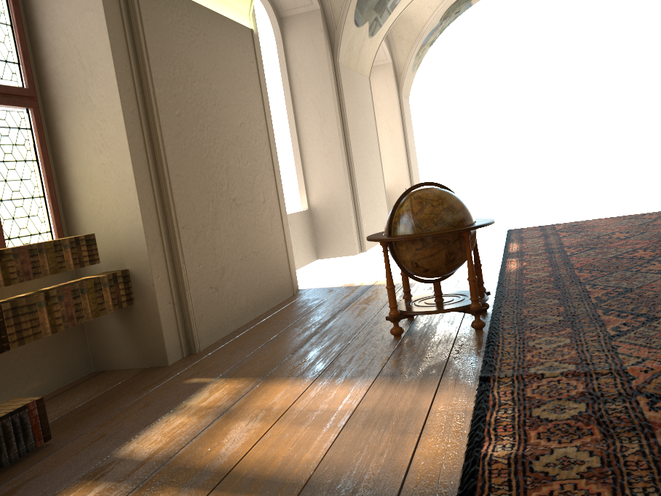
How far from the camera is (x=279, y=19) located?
13.8m

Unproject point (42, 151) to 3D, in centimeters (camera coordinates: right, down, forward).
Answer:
(-283, -95, 636)

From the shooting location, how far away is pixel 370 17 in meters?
15.2

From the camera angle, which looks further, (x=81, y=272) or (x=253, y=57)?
(x=253, y=57)

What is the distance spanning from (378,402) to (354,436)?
1.92 feet

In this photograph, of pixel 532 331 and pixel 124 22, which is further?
pixel 124 22

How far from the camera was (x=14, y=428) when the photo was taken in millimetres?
4360

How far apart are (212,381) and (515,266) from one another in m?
5.14

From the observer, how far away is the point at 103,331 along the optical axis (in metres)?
6.69

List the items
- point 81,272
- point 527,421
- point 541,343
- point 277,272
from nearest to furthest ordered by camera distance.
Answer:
point 527,421
point 541,343
point 81,272
point 277,272

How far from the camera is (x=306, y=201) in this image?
46.2 ft

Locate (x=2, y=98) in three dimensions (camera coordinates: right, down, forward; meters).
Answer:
(-3.01, -1.37, 5.95)

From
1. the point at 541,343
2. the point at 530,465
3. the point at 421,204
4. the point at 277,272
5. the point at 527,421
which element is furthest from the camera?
the point at 277,272

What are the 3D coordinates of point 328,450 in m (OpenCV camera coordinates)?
(-0.01, 1.20, 3.82)

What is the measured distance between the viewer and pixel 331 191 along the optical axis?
1398cm

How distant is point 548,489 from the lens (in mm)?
2923

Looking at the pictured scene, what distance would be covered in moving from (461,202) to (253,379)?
8.48 ft

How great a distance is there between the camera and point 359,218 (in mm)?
14315

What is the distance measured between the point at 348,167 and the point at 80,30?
27.3 feet

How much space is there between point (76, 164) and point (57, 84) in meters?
0.81

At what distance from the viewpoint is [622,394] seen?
3908 mm

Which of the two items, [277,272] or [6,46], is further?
[277,272]

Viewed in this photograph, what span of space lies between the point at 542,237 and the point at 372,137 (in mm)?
5881
